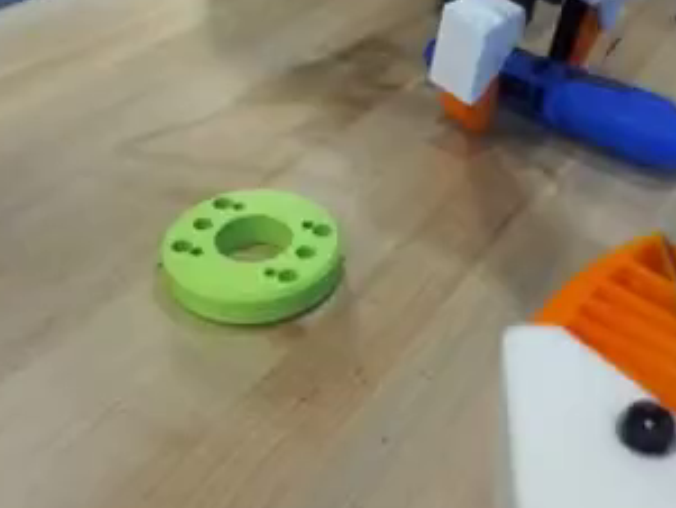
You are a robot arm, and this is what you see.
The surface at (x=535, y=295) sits 419 mm from the camera.
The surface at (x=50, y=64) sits 612 mm from the camera.
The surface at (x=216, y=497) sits 331 mm from the camera.
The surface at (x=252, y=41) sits 645 mm from the camera.
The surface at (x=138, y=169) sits 509 mm from the camera.
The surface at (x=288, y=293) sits 395 mm from the camera.
